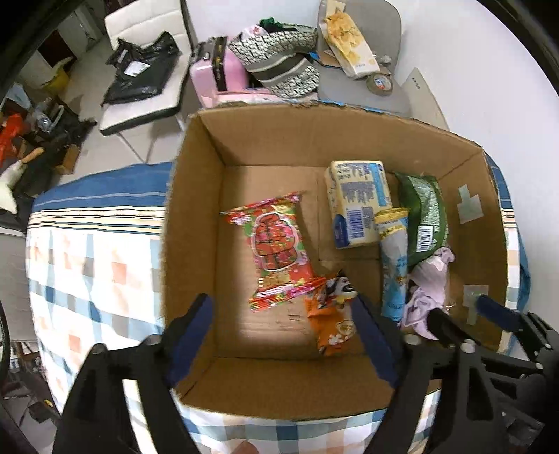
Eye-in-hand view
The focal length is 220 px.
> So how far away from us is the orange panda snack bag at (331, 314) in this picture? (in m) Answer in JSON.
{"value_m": 0.191}
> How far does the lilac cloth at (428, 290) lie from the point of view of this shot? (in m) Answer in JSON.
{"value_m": 0.195}
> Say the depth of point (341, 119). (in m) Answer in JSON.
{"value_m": 0.175}
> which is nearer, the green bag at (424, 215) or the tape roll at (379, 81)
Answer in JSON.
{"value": "green bag"}
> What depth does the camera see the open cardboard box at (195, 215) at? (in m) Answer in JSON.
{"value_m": 0.190}
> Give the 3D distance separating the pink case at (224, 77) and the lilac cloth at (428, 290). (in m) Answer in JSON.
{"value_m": 0.925}
